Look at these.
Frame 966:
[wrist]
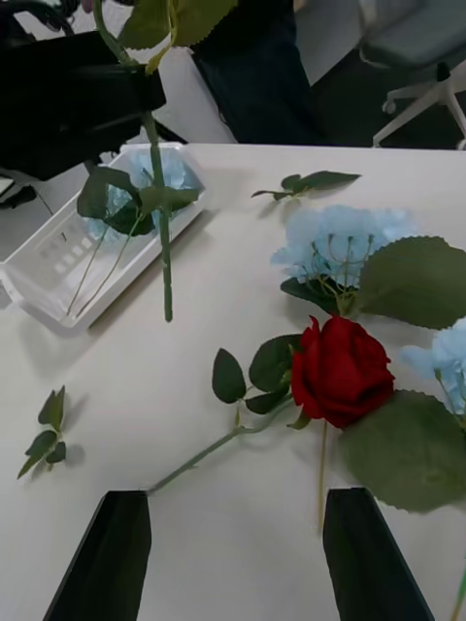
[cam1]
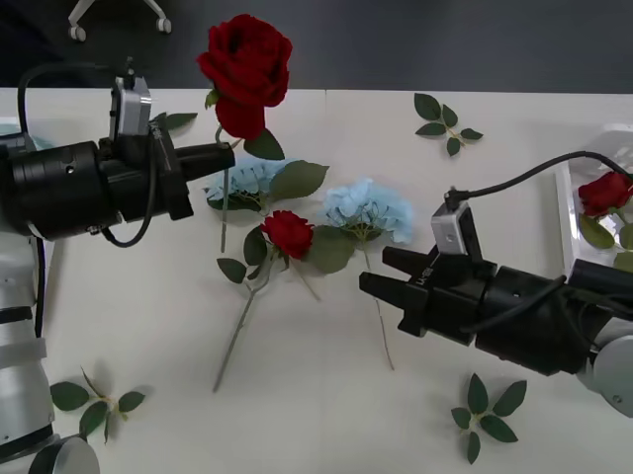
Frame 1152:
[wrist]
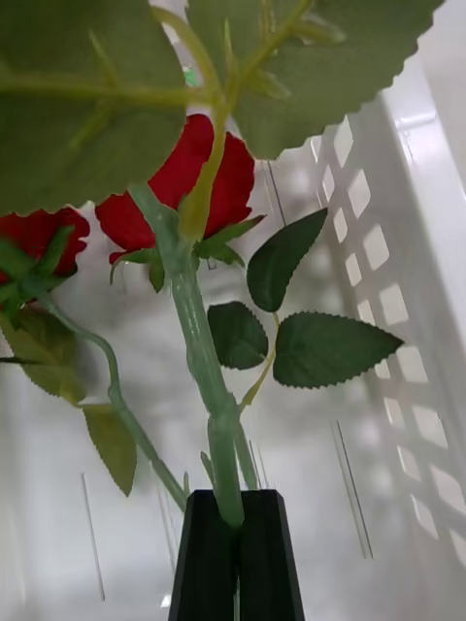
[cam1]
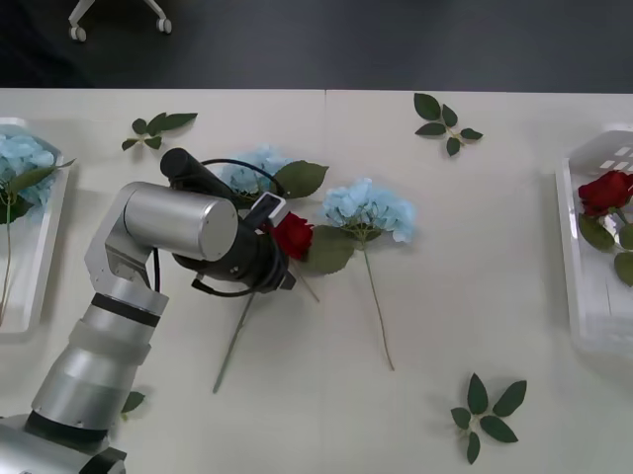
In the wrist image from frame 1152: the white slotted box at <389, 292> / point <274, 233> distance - 0.091 meters
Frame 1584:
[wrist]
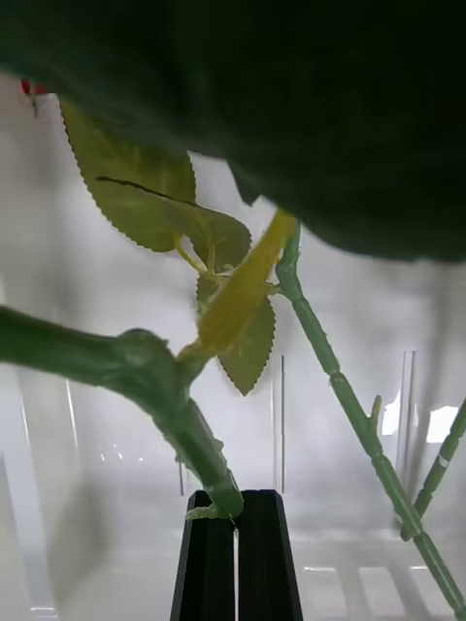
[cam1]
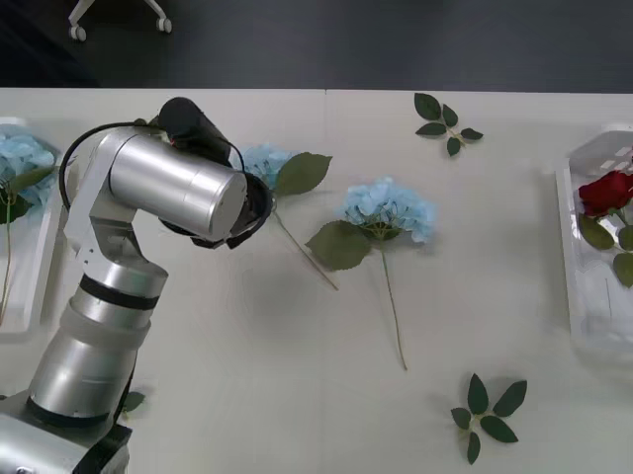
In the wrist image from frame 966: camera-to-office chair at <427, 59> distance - 1.315 meters
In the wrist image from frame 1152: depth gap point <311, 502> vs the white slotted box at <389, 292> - 0.050 meters
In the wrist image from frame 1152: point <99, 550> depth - 0.231 meters
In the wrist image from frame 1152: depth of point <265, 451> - 0.222 meters
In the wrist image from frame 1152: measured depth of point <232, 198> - 0.208 meters
